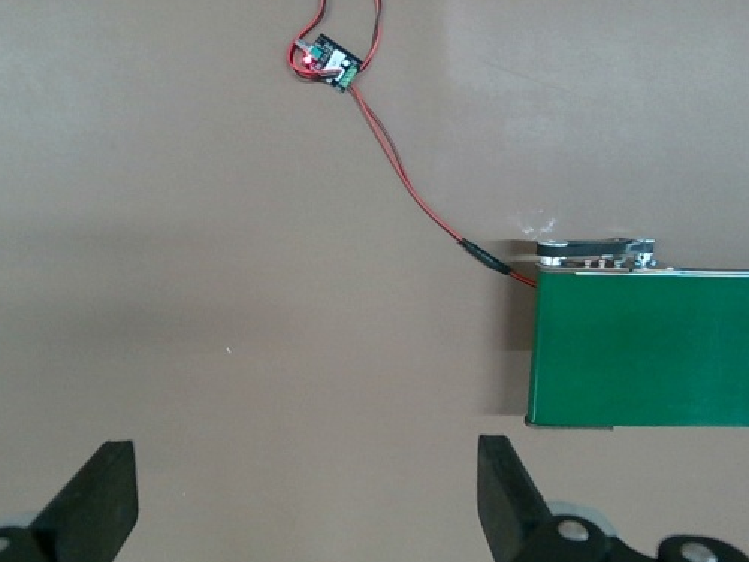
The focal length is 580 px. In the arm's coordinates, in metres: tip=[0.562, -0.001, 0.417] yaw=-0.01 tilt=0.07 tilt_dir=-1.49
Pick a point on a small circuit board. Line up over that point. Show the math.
Small circuit board: at (331, 57)
Spot straight below the gripper: (334, 225)
Offset right in the picture ≈ 0.001 m
Offset up in the picture ≈ 0.164 m
Picture right, in the arm's axes = (cos(yaw), sin(yaw)) = (cos(-0.01), sin(-0.01)) = (1.000, -0.010)
Picture up, in the arm's axes = (-sin(yaw), cos(yaw)) = (0.010, 1.000)
Move = offset right · picture right + offset up · picture up = 0.001 · (1.000, -0.010) + 0.164 · (0.010, 1.000) = (0.003, 0.164) m
Goal = tip + move = (0.562, -0.001) + (0.003, 0.164) = (0.565, 0.163) m
Length of the move = √(0.003² + 0.164²) = 0.164 m
Lined up before the move (within 0.02 m)? 0.164 ≥ 0.02, so no
